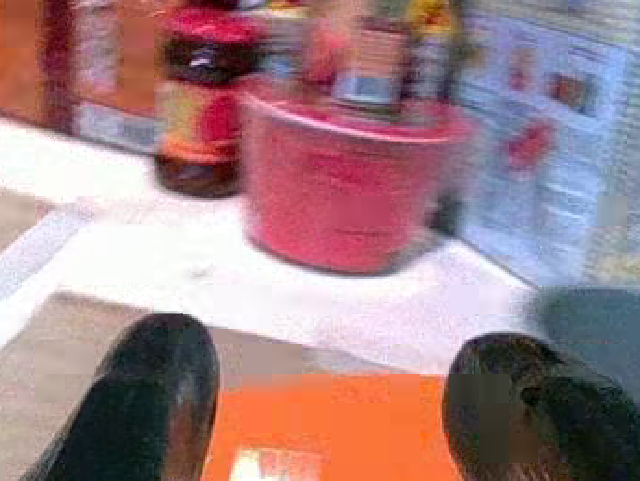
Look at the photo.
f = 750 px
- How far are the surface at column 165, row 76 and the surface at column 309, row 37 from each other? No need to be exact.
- I get 9 centimetres.
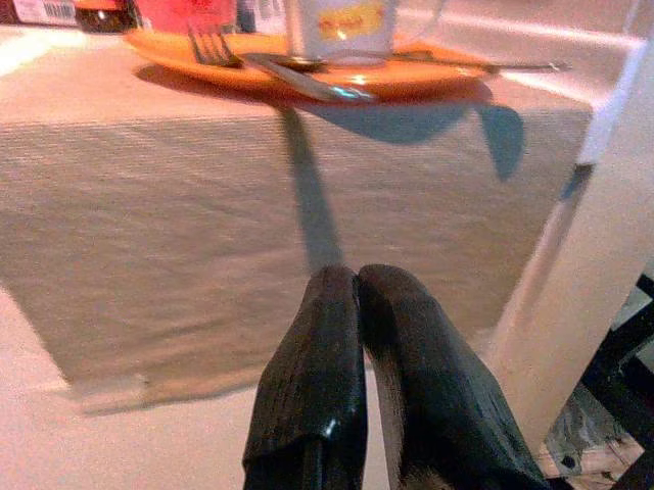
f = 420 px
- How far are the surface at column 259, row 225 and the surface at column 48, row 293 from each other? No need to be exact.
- I get 11 centimetres.
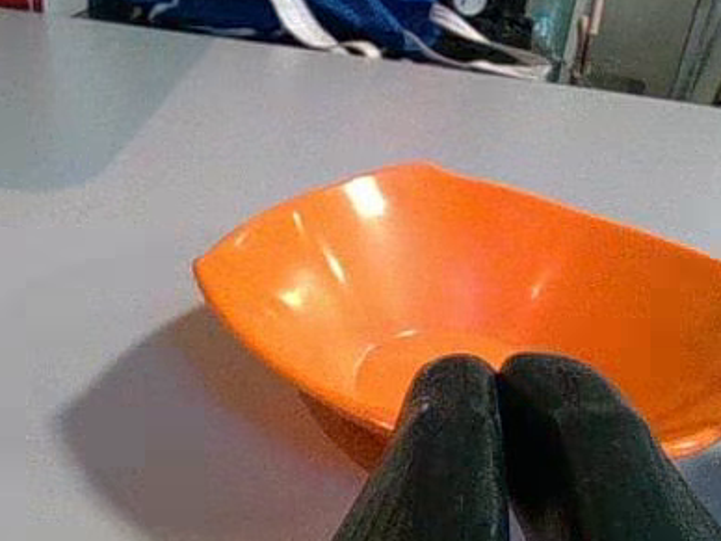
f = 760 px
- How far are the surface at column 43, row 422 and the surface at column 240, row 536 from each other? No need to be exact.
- I get 8 centimetres.
